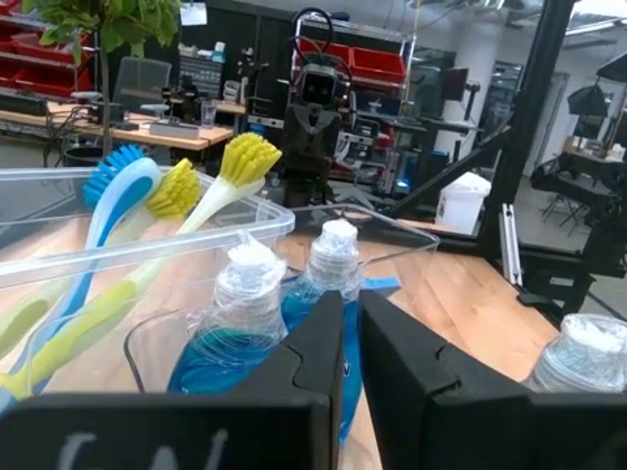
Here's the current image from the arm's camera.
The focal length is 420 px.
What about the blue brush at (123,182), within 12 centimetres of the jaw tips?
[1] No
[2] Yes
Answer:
1
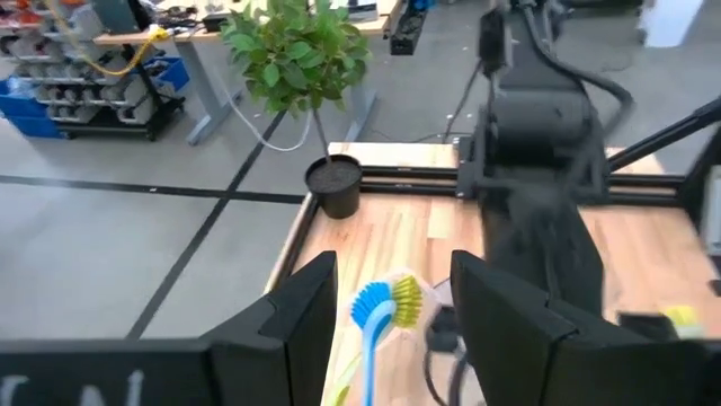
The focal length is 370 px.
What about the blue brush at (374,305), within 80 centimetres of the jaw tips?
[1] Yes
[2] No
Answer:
1
